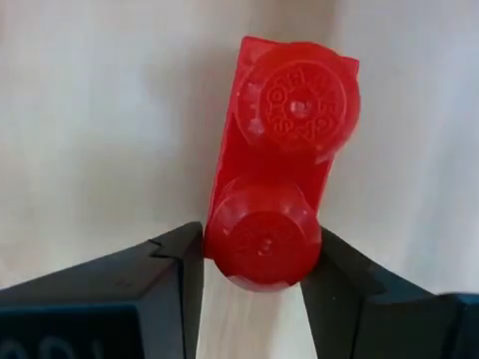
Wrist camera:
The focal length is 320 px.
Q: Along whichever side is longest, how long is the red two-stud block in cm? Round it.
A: About 6 centimeters.
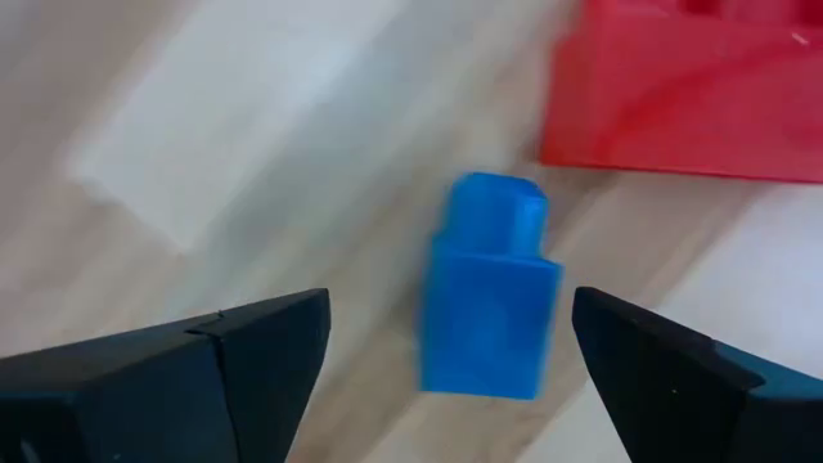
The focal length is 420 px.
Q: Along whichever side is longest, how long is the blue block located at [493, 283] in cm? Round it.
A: About 6 centimeters.
